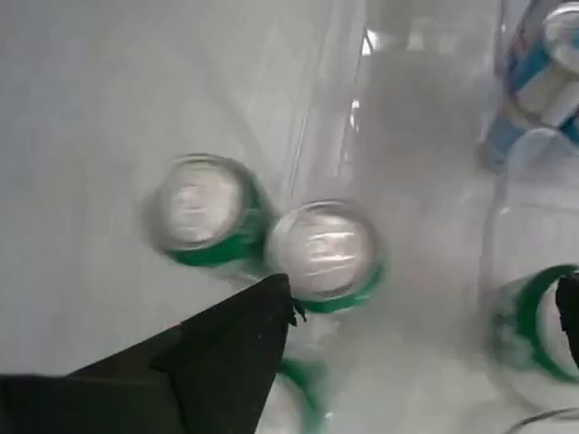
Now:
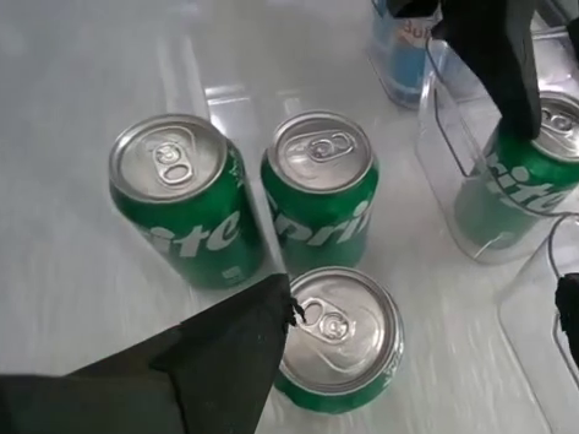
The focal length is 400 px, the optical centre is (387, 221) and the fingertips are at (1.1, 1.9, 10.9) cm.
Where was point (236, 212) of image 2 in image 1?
[251, 258]
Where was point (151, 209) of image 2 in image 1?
[190, 253]
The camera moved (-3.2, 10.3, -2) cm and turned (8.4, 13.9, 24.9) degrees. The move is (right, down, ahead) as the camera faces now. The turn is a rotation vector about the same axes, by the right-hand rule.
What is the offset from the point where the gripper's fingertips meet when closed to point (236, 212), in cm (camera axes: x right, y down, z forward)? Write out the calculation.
In image 1: (251, 258)
Lens distortion: small
Corrected for the turn = (251, 258) rotated by (-8.4, -13.9, -24.9) degrees = (174, 411)
Disparity in y = 411 - 212 = 199 px
Pixels from centre = 411 - 221 = 190 px
Depth = (focal length · move down - pixels from centre · move ahead) / disparity = (400 · 10.3 - 190 · (-2)) / 199 = (4120 - (-380)) / 199 = 4500 / 199 = 22.6 cm
Right of the camera = (x - centre x) · depth / focal length = (236 - 387) · 22.6 / 400 = -8.5 cm
Down from the camera = (y - centre y) · depth / focal length = (212 - 221) · 22.6 / 400 = -0.5 cm
From the fingertips = (right, down, depth) - fingertips = (-8.5, -0.5, 22.6) - (1.1, 1.9, 10.9) = (-9.6, -2.4, 11.7) cm
Would the fingertips close on that exact spot? no
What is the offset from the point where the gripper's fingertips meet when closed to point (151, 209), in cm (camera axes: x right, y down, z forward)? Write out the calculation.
In image 1: (190, 253)
Lens distortion: small
Corrected for the turn = (190, 253) rotated by (-8.4, -13.9, -24.9) degrees = (96, 444)
Disparity in y = 444 - 209 = 235 px
Pixels from centre = 444 - 221 = 223 px
Depth = (focal length · move down - pixels from centre · move ahead) / disparity = (400 · 10.3 - 223 · (-2)) / 235 = (4120 - (-446)) / 235 = 4566 / 235 = 19.4 cm
Right of the camera ≈ -11.6 cm
Down from the camera ≈ -0.6 cm
From the fingertips = (right, down, depth) - fingertips = (-11.6, -0.6, 19.4) - (1.1, 1.9, 10.9) = (-12.7, -2.5, 8.5) cm
Would the fingertips close on that exact spot? no
